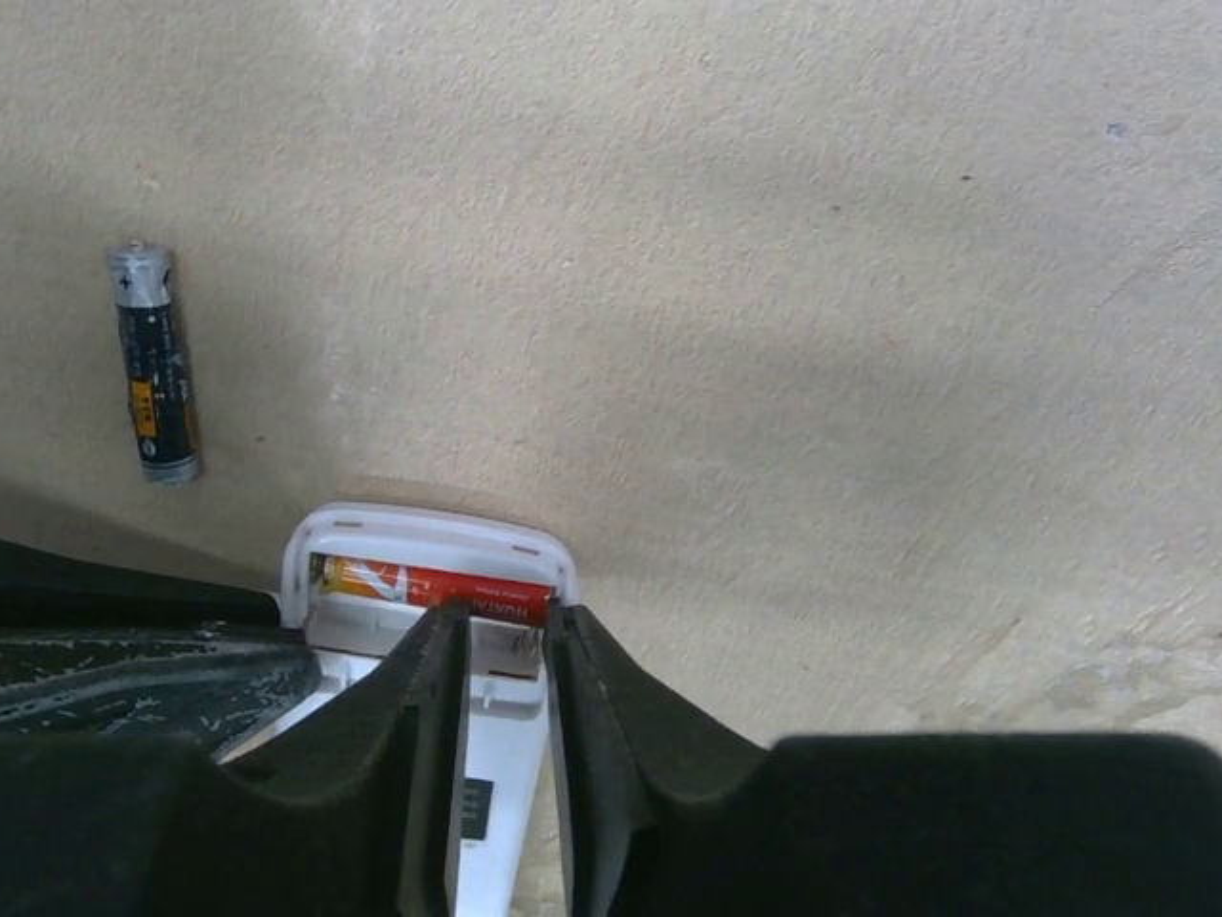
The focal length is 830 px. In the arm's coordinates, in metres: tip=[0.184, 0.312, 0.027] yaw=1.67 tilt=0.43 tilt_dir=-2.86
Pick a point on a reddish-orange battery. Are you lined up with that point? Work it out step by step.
Reddish-orange battery: at (428, 587)
Where the gripper would land: (511, 600)
Error right in the picture ≈ -0.016 m
Error up in the picture ≈ 0.002 m
Picture right, in the arm's axes = (cos(yaw), sin(yaw)) = (cos(1.67), sin(1.67)) = (-0.099, 0.995)
Picture up, in the arm's axes = (-sin(yaw), cos(yaw)) = (-0.995, -0.099)
Move = error right × picture right + error up × picture up = -0.016 × (-0.099, 0.995) + 0.002 × (-0.995, -0.099) = (0.000, -0.016) m
Goal = tip + move = (0.184, 0.312) + (0.000, -0.016) = (0.184, 0.296) m
Length of the move = √(0.000² + (-0.016)²) = 0.016 m
Lined up (within 0.02 m)? 0.016 < 0.02, so yes
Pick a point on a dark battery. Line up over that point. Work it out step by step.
Dark battery: at (153, 363)
Where the gripper would land: (511, 600)
Error right in the picture ≈ -0.061 m
Error up in the picture ≈ 0.043 m
Picture right, in the arm's axes = (cos(yaw), sin(yaw)) = (cos(1.67), sin(1.67)) = (-0.099, 0.995)
Picture up, in the arm's axes = (-sin(yaw), cos(yaw)) = (-0.995, -0.099)
Move = error right × picture right + error up × picture up = -0.061 × (-0.099, 0.995) + 0.043 × (-0.995, -0.099) = (-0.037, -0.065) m
Goal = tip + move = (0.184, 0.312) + (-0.037, -0.065) = (0.147, 0.247) m
Length of the move = √((-0.037)² + (-0.065)²) = 0.075 m
Lined up already (within 0.02 m)? 0.075 ≥ 0.02, so no
